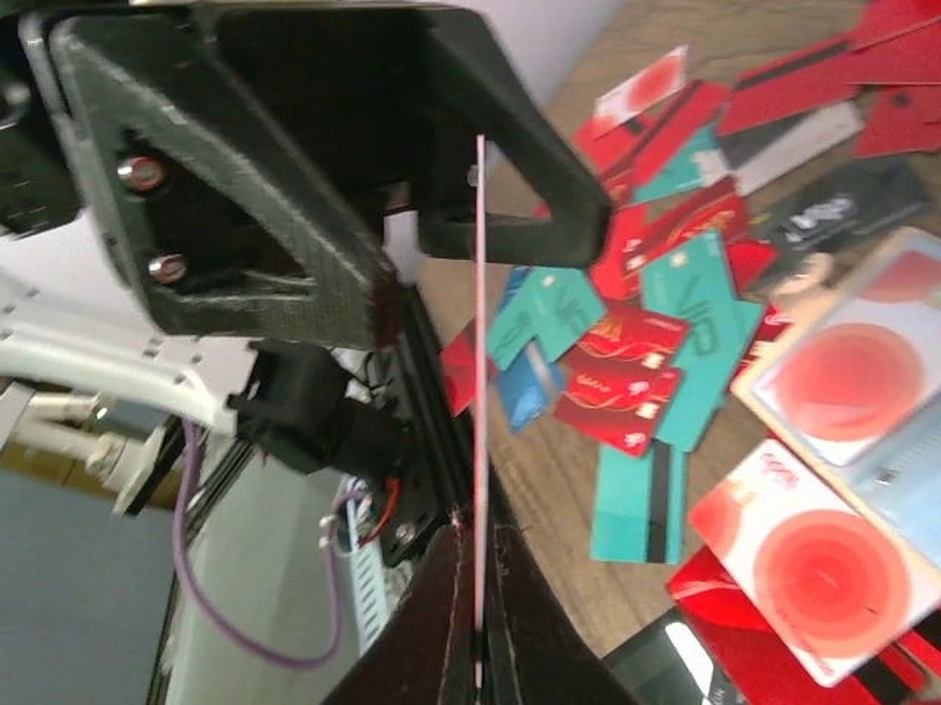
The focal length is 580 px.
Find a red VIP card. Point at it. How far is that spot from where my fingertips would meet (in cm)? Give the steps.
Where the fingertips would meet: pixel (477, 559), depth ≈ 9.5 cm
Red VIP card: pixel (802, 81), depth ≈ 34.1 cm
Forward = object depth − fingertip depth = 34.1 − 9.5 = 24.6 cm
Right of the fingertips ≈ 20.0 cm
Down from the fingertips ≈ -19.8 cm
Distance = √(forward² + right² + down²) = √(24.6² + 20.0² + (-19.8)²) = 37.4 cm
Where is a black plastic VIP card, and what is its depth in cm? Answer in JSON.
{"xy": [868, 197], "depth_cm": 27.7}
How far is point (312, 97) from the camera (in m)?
0.141
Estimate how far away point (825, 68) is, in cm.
33.2
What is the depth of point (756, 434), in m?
0.267
